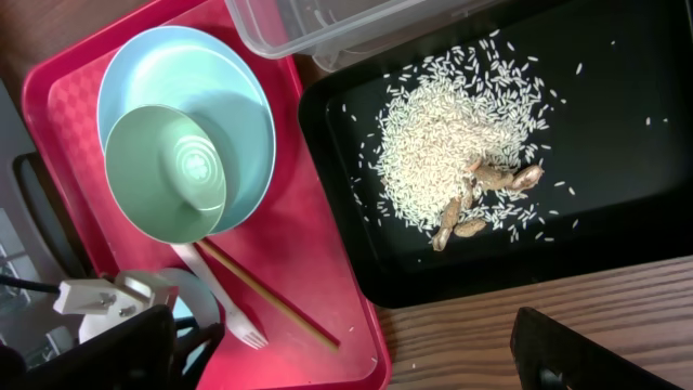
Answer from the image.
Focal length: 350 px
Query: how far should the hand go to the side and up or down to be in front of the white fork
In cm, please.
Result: Left by 10.9 centimetres, down by 21.3 centimetres.
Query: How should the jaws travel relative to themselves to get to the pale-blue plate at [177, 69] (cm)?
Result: Left by 15.0 centimetres, up by 4.3 centimetres, forward by 25.8 centimetres.
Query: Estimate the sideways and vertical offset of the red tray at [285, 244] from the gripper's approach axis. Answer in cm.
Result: Left by 5.7 centimetres, down by 11.2 centimetres.
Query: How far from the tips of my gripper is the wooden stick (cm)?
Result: Approx. 29.4 centimetres.
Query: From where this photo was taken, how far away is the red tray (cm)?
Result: Approx. 33.7 centimetres.
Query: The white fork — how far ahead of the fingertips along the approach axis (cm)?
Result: Approx. 20.7 centimetres.
